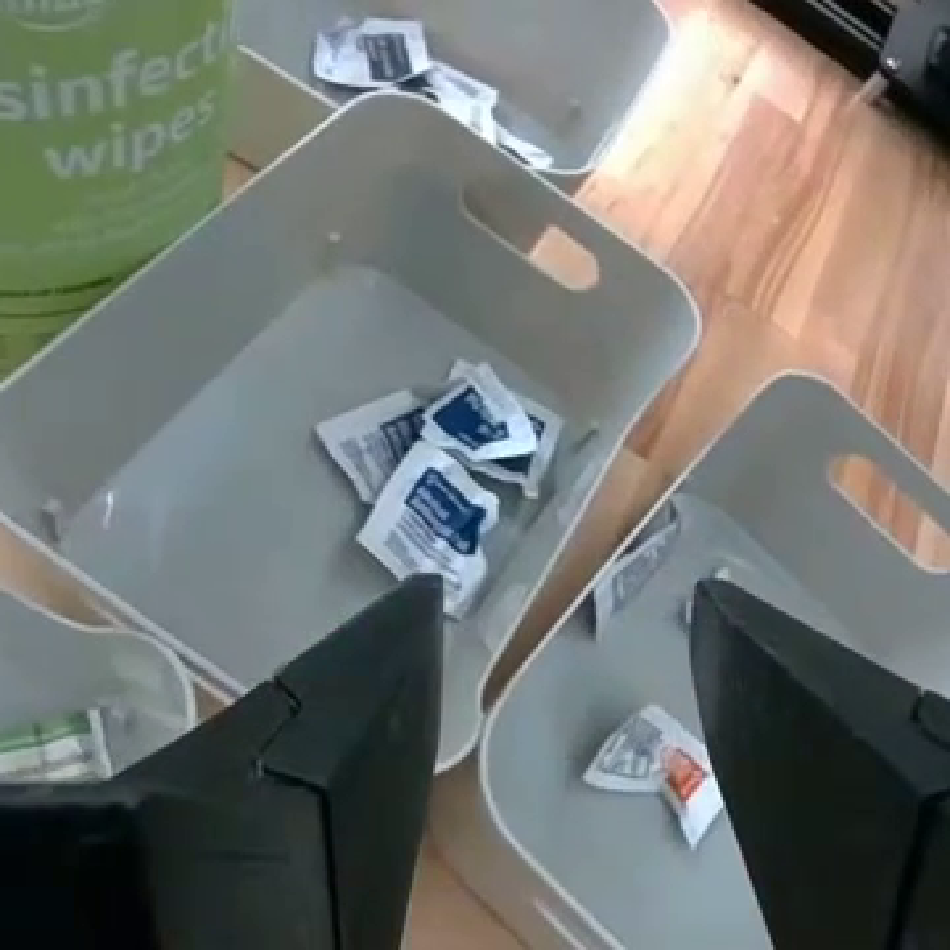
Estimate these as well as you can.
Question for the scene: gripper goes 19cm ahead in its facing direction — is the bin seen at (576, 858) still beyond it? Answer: no
